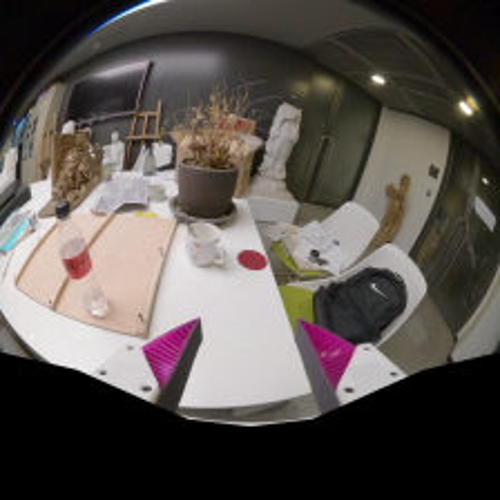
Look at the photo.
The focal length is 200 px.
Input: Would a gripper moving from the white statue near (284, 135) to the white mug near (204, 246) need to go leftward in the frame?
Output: yes
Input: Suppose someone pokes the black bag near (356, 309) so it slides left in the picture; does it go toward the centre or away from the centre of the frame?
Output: toward the centre
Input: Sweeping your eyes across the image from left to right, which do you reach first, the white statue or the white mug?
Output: the white mug
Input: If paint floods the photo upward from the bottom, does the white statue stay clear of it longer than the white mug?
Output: yes
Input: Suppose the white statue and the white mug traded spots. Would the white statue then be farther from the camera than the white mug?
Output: no
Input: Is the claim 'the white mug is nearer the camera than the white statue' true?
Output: yes
